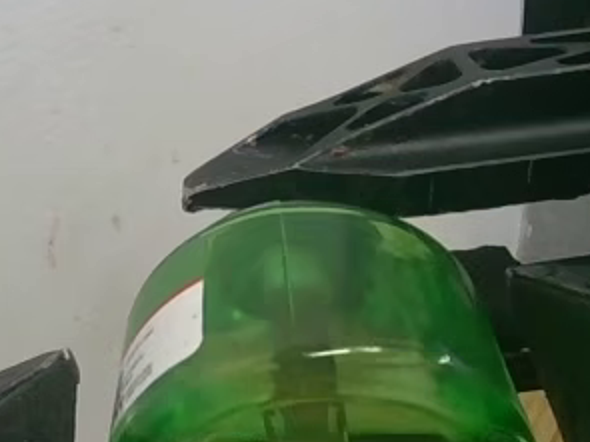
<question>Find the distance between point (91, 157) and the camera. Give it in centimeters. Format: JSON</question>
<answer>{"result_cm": 24.6}</answer>
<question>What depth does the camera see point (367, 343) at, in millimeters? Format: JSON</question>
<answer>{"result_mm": 84}</answer>
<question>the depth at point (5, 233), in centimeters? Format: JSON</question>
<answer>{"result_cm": 22.1}</answer>
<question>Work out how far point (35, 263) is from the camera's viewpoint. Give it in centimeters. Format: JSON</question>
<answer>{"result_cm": 23.3}</answer>
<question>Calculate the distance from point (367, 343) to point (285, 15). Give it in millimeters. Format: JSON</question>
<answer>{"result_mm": 257}</answer>
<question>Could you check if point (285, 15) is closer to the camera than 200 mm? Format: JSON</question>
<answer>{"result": false}</answer>
